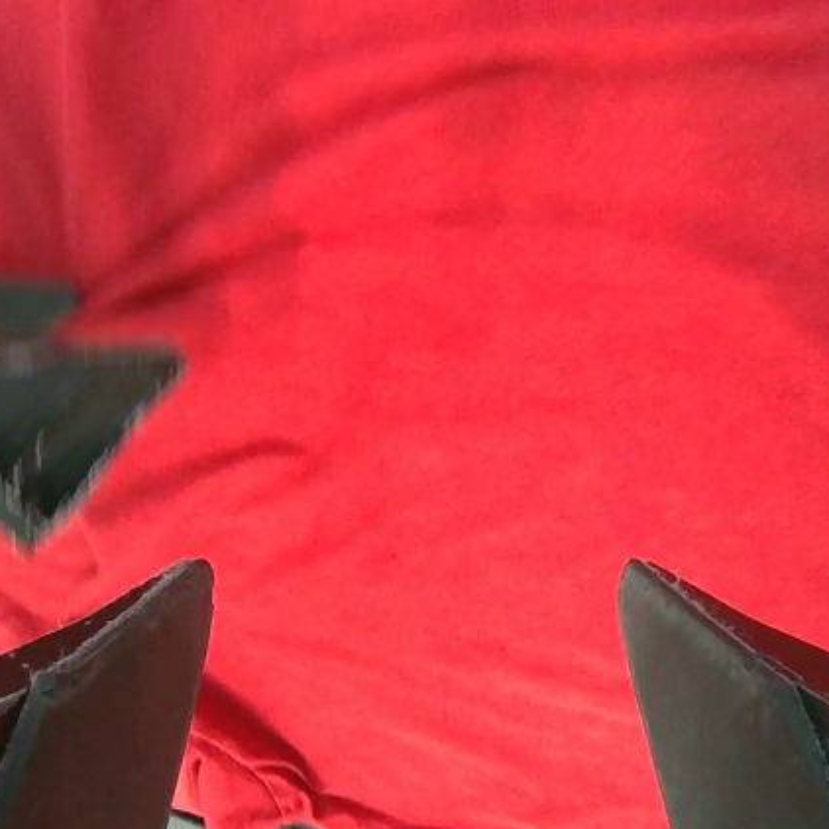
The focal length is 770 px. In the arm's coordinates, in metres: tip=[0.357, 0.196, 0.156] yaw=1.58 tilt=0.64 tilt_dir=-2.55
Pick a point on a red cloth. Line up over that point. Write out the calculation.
Red cloth: pixel (547, 293)
Where the gripper would land: (569, 406)
Offset right in the image: about -0.010 m
Offset up in the image: about 0.039 m
Image right, in the arm's axes = (cos(yaw), sin(yaw)) = (cos(1.58), sin(1.58)) = (-0.009, 1.000)
Image up, in the arm's axes = (-sin(yaw), cos(yaw)) = (-1.000, -0.009)
Move = offset right * image right + offset up * image up = -0.010 * (-0.009, 1.000) + 0.039 * (-1.000, -0.009) = (-0.039, -0.010) m
Target = tip + move = (0.357, 0.196) + (-0.039, -0.010) = (0.318, 0.186) m
Distance to move = sqrt((-0.039)^2 + (-0.010)^2) = 0.040 m
Lined up to begin with (within 0.02 m)? 0.040 >= 0.02, so no
